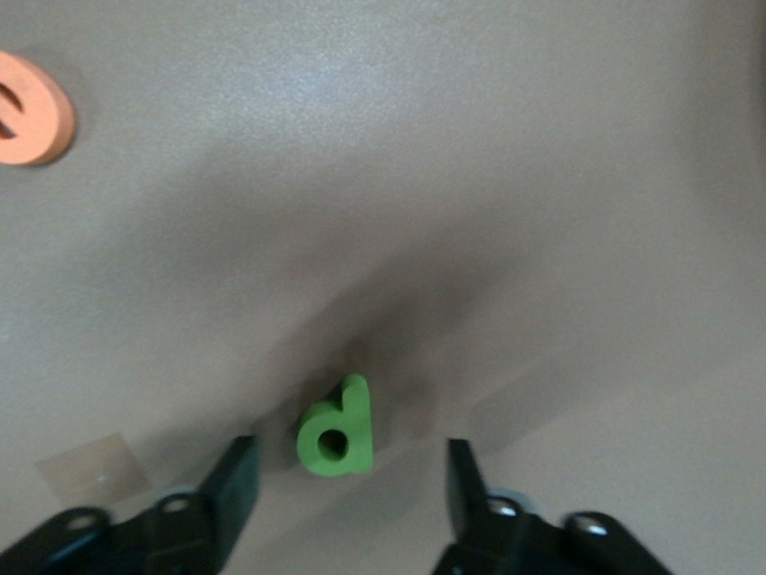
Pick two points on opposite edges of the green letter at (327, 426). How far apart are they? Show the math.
True size ≈ 2.2 cm
Endpoints: (301, 428), (370, 424)
Size in pixels = √((370 - 301)² + (428 - 424)²) = 69 px
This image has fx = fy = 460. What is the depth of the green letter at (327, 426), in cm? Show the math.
Depth = focal length · true size / size in pixels = 460 · 2.2 / 69 = 14.7 cm
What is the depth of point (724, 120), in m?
0.14
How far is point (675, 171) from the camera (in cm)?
14.5
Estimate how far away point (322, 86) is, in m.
0.13
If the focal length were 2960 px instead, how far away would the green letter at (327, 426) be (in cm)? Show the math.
Depth = focal length · true size / size in pixels = 2960 · 2.2 / 69 = 94.4 cm
